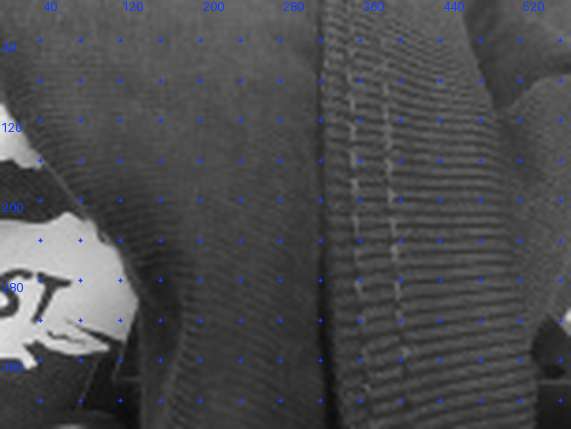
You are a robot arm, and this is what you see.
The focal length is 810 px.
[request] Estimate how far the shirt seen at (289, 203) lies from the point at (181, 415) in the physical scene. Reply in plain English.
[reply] Close to 2.0 cm.
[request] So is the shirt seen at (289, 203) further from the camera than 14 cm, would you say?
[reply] Nope.
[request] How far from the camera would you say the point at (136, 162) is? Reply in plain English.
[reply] Roughly 6.8 cm.
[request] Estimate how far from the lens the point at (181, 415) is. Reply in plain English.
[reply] Estimated at 6.5 cm.
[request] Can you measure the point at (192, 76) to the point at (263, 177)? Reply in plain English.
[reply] About 1.1 cm.
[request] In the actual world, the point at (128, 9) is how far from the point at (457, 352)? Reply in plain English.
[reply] Roughly 4.1 cm.
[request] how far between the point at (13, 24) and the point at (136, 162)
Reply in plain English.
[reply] Roughly 1.7 cm.
